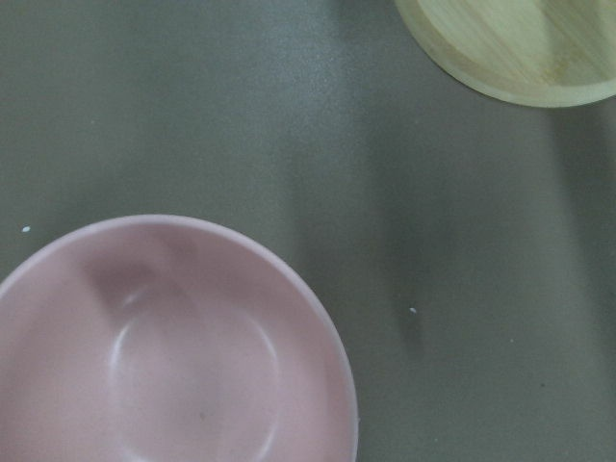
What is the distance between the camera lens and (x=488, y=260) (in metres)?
0.200

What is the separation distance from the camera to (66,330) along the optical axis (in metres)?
0.178

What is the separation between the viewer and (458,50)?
0.651 ft

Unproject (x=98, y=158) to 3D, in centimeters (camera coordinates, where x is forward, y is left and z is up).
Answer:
(20.7, 9.8, 3.3)

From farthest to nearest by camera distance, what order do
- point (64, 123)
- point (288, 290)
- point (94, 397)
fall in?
point (64, 123) > point (94, 397) > point (288, 290)

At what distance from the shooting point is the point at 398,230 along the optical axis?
0.202m

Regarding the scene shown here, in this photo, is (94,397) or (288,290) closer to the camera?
(288,290)

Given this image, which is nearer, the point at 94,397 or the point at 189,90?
the point at 94,397

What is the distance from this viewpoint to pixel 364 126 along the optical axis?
0.678 ft

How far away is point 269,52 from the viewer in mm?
210

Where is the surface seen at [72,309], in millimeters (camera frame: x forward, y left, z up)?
(177, 94, -32)

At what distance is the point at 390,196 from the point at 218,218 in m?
0.079

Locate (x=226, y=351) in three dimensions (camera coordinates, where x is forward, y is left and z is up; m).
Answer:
(0.196, 0.036, -0.054)

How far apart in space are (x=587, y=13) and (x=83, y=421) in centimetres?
28.2

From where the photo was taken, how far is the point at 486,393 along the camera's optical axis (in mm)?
195

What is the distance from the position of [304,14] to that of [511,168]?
121mm

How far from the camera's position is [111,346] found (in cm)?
19.3

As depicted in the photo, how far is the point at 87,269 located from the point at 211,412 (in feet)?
0.265

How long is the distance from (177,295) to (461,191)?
136 millimetres

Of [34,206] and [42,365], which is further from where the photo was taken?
[34,206]

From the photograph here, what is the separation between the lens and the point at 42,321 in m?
0.169

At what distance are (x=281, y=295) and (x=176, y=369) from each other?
2.52 inches

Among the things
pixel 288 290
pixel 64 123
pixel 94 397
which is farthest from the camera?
pixel 64 123
